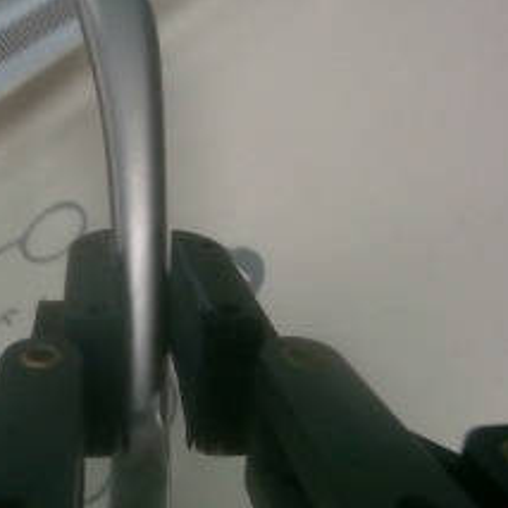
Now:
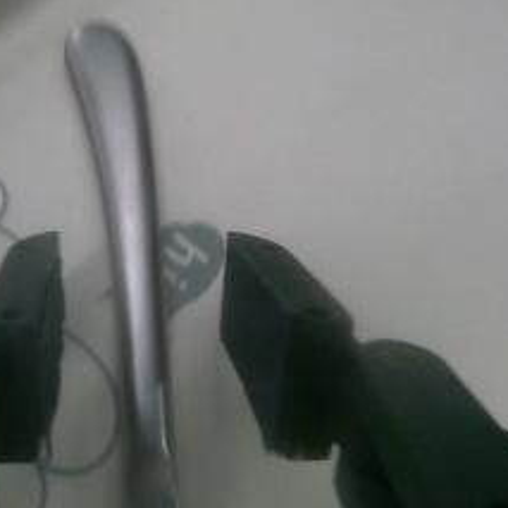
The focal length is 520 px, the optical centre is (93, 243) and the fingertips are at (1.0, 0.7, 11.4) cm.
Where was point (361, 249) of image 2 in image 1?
[373, 273]
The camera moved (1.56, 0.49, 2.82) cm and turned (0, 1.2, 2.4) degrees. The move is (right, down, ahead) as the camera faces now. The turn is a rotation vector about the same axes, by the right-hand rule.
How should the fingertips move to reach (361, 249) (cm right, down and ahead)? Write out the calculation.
In image 1: (373, 273)
Lens distortion: small, but there's too little parallax to triangulate reliably
Estimated depth ≈ 13.1 cm
Right of the camera = (x − centre x) × depth / focal length = (361 − 93) × 13.1 / 520 = 6.8 cm
Down from the camera = (y − centre y) × depth / focal length = (249 − 243) × 13.1 / 520 = 0.2 cm
Offset = (right, down, depth) − fingertips = (6.8, 0.2, 13.1) − (1.0, 0.7, 11.4) = (5.8, -0.5, 1.7) cm
Between the fingers? no
